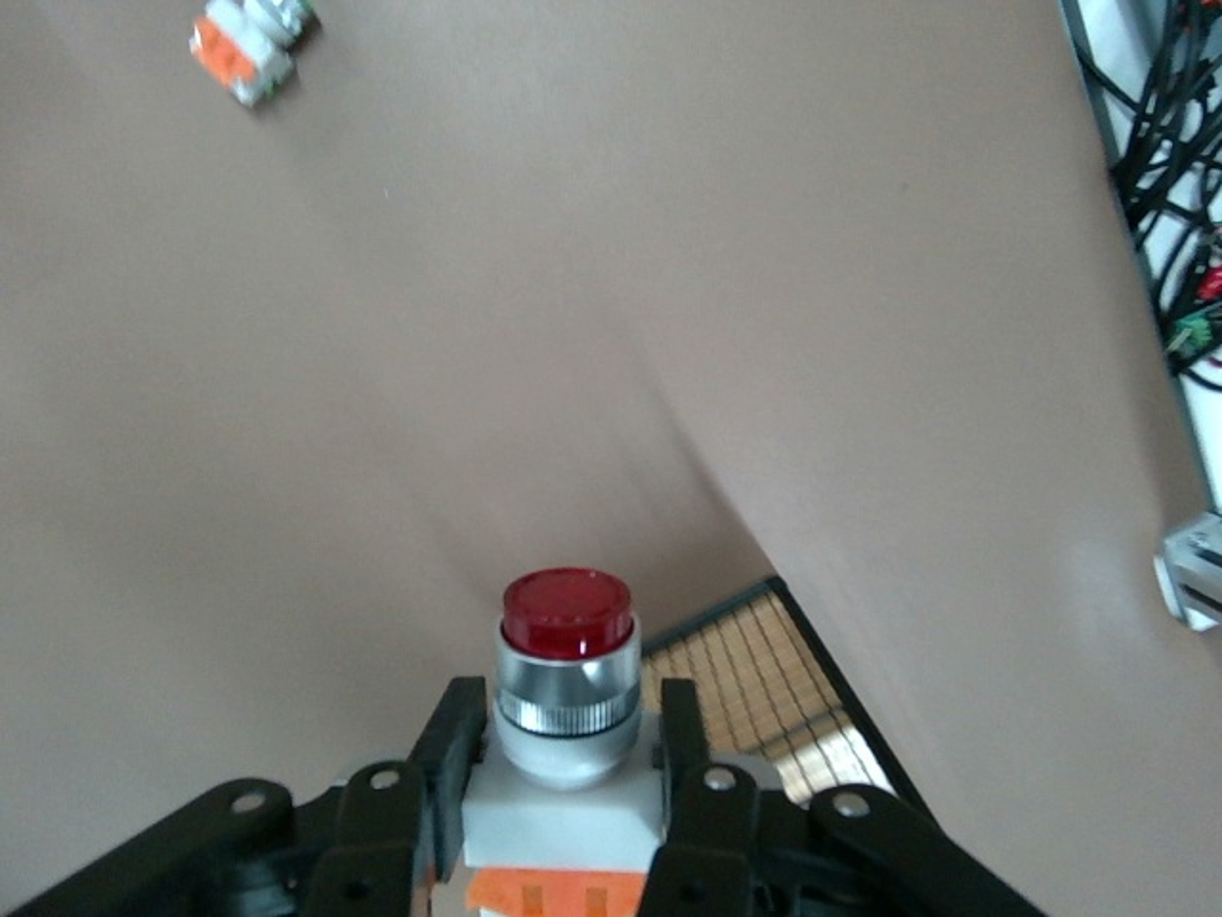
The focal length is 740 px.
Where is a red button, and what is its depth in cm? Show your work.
Location: (566, 612)
Edges: (505, 614), (631, 614)
Apparent span = 631 - 505 = 126 px
Real span ≈ 2.3 cm
Distance from the camera = focal length × real span / apparent span = 740 × 2.3 / 126 = 13.5 cm
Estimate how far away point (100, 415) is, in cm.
46.4
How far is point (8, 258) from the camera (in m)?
0.438
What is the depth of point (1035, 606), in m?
0.526
